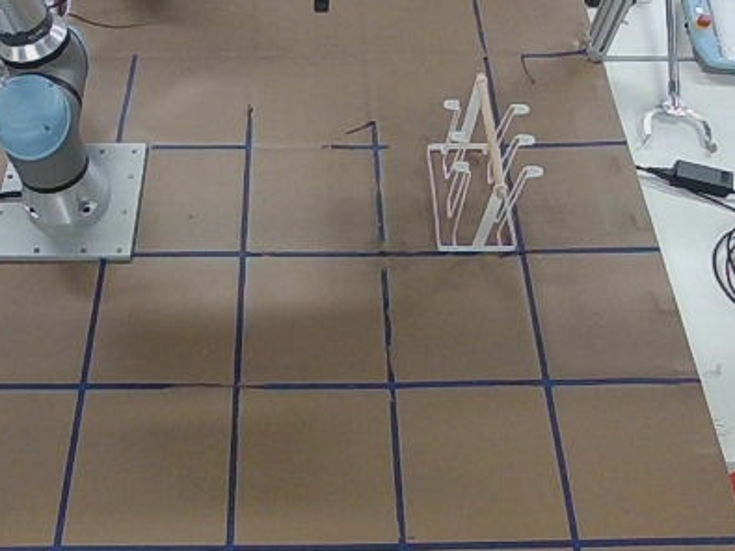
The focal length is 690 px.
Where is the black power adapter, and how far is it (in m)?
(693, 172), 1.330 m
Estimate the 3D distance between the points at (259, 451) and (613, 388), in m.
0.548
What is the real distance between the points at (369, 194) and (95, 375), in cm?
56.4
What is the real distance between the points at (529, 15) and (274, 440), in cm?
106.7
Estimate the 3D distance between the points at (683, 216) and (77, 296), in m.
1.119
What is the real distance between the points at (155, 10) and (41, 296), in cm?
72.0
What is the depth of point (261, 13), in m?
1.492
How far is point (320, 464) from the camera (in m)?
1.002
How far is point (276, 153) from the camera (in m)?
1.295
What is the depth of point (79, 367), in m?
1.081
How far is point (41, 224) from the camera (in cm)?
118.9
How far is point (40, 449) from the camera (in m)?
1.015
